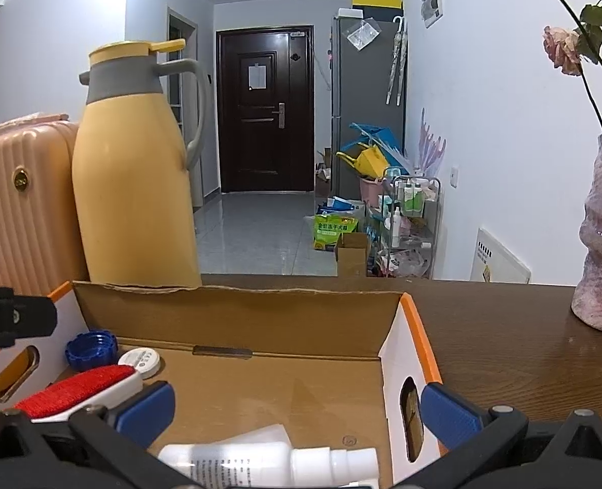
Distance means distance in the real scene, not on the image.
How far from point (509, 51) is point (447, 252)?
102.2 cm

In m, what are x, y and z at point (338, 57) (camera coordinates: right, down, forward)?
(0.278, -1.441, 2.626)

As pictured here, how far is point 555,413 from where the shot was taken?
24.5 cm

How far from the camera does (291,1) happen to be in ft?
12.736

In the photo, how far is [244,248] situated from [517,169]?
2245 millimetres

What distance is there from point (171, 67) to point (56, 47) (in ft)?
9.419

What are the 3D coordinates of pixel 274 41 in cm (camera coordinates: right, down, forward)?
(-31.5, -247.5, 409.3)

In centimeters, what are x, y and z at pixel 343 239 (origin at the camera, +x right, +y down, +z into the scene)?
(24.9, -3.0, 221.6)

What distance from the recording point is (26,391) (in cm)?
24.5

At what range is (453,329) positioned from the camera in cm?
38.0

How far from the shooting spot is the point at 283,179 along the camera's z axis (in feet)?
15.111

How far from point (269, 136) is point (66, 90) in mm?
2564

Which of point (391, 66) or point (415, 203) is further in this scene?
point (391, 66)

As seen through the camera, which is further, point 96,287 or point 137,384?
point 96,287

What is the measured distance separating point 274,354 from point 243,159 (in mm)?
4439

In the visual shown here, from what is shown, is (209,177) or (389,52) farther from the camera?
(209,177)

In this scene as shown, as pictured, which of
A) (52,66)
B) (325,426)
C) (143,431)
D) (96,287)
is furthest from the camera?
(52,66)

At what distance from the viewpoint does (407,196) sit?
5.835 feet

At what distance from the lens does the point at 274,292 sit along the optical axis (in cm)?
31.7

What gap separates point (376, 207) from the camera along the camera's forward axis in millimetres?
2415

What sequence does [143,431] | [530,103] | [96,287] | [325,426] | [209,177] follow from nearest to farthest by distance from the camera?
[143,431]
[325,426]
[96,287]
[530,103]
[209,177]

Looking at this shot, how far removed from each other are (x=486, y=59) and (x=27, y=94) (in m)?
3.133

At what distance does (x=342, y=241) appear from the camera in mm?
2163
